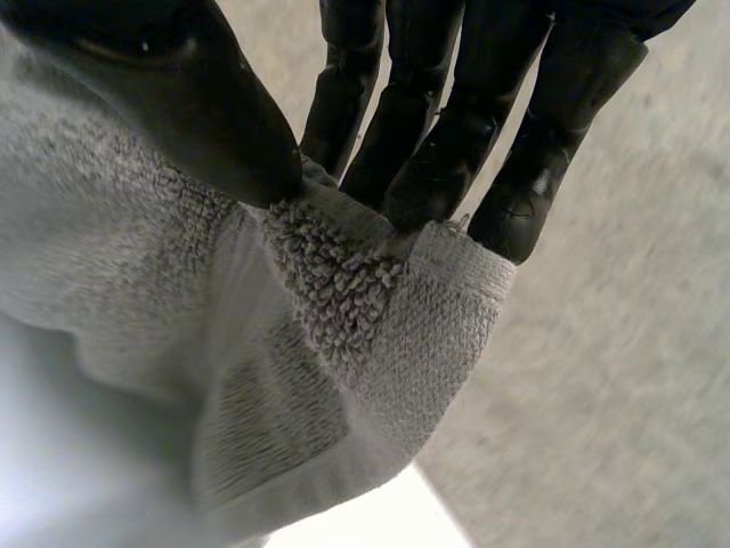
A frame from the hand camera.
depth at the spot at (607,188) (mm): 603
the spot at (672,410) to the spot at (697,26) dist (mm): 491
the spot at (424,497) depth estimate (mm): 636
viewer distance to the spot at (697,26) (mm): 573
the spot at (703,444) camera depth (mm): 548
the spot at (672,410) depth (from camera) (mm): 562
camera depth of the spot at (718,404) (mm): 544
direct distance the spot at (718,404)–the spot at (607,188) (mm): 299
